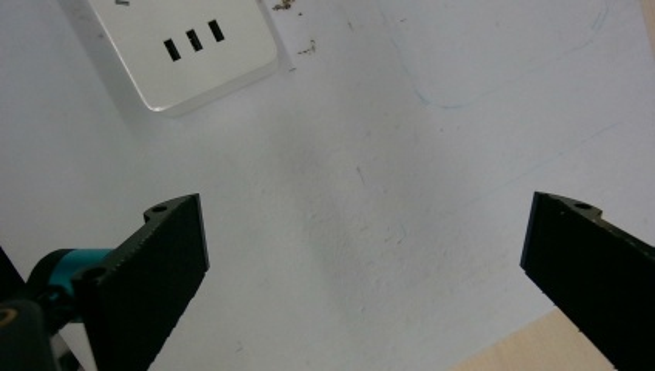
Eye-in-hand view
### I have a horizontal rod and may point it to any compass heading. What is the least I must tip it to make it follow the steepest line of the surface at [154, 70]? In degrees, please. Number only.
1

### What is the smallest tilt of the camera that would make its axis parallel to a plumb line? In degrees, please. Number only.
10

